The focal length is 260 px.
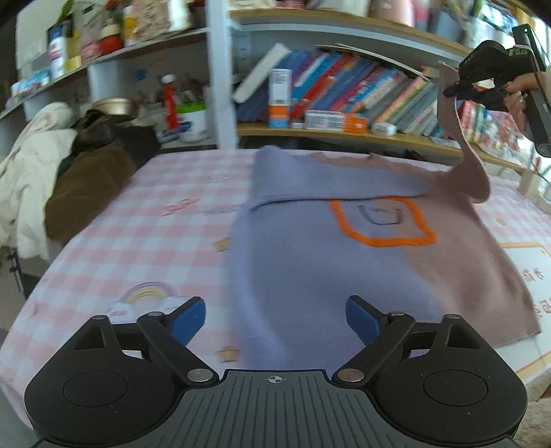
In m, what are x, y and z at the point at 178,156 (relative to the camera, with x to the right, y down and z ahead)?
(-0.226, -0.187, 0.542)

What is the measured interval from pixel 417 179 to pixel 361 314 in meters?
0.399

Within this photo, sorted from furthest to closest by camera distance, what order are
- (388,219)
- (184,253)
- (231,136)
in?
1. (231,136)
2. (388,219)
3. (184,253)

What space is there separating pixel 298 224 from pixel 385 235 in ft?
0.361

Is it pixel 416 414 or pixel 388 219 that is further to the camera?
pixel 388 219

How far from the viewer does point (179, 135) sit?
61.9 cm

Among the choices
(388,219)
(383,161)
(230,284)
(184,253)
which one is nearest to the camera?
(230,284)

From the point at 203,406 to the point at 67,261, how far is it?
35.4cm

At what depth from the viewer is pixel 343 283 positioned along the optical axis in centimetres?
23.9

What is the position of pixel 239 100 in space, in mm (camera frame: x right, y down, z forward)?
(-78, -284, 477)

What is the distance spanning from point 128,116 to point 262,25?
41.8 cm

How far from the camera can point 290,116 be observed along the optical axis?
1.886ft

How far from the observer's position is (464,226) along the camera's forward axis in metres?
0.318

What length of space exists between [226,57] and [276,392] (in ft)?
1.855

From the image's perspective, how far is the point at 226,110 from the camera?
505 mm

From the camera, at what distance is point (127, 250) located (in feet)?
0.958

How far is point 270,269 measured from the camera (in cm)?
25.5

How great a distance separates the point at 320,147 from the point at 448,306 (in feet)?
1.998

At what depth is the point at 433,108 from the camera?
1.736 ft

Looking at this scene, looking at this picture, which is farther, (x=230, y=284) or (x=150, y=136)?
(x=150, y=136)

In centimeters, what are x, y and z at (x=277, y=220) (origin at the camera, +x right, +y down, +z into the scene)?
(0.1, -2.2, 32.1)

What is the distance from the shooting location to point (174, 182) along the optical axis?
436 mm
